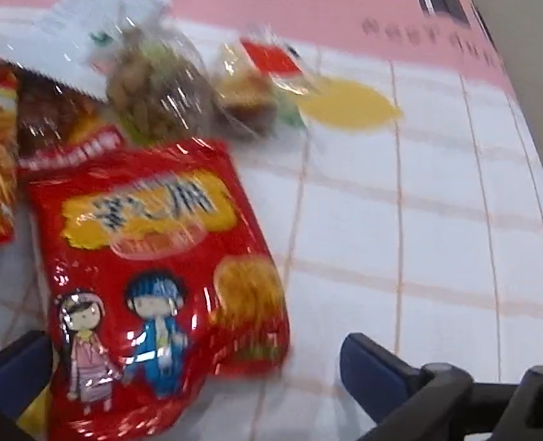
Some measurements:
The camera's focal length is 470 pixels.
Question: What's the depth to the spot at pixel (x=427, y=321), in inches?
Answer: 7.2 inches.

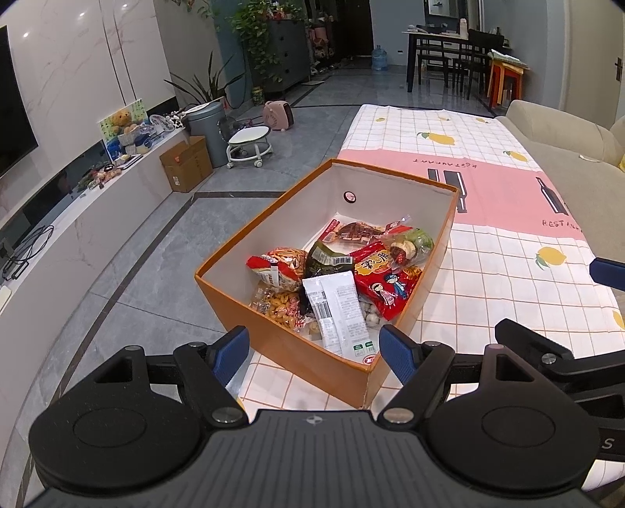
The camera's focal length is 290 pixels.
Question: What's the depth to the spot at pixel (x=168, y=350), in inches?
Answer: 31.3 inches.

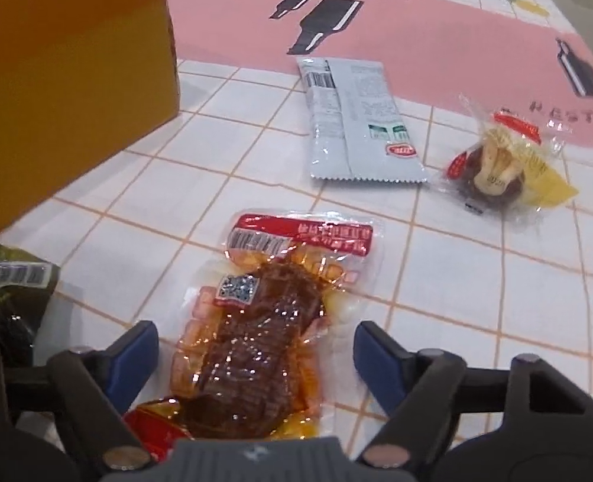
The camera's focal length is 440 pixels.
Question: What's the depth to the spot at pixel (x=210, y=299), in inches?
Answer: 6.3 inches.

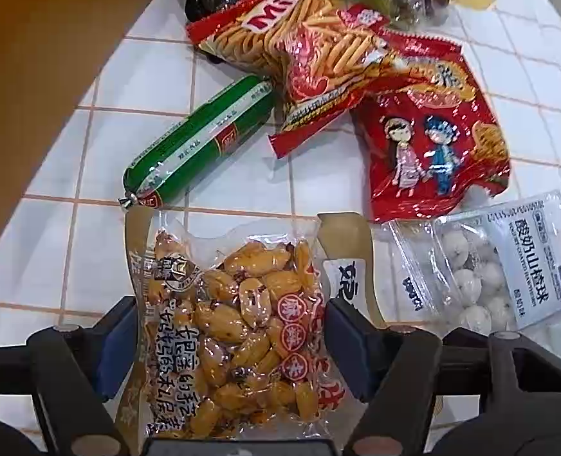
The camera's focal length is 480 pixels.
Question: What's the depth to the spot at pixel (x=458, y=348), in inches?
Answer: 3.9 inches.

